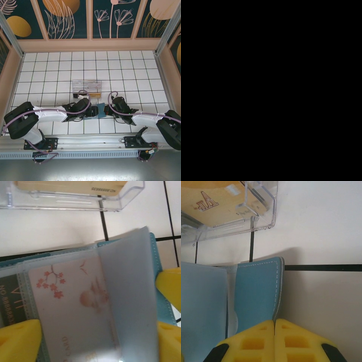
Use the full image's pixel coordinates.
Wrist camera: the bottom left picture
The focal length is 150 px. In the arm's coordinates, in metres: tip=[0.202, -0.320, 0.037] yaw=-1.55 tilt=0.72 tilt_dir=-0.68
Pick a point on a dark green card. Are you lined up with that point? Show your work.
Dark green card: at (6, 301)
Going straight down, the gripper lands at: (87, 324)
Error right in the picture ≈ -0.048 m
Error up in the picture ≈ 0.017 m
Picture right, in the arm's axes = (cos(yaw), sin(yaw)) = (cos(-1.55), sin(-1.55)) = (0.021, -1.000)
Picture up, in the arm's axes = (-sin(yaw), cos(yaw)) = (1.000, 0.021)
Move = error right × picture right + error up × picture up = -0.048 × (0.021, -1.000) + 0.017 × (1.000, 0.021) = (0.016, 0.048) m
Target = tip + move = (0.202, -0.320) + (0.016, 0.048) = (0.218, -0.272) m
Length of the move = √(0.016² + 0.048²) = 0.051 m
Lined up (within 0.02 m)? 0.051 ≥ 0.02, so no
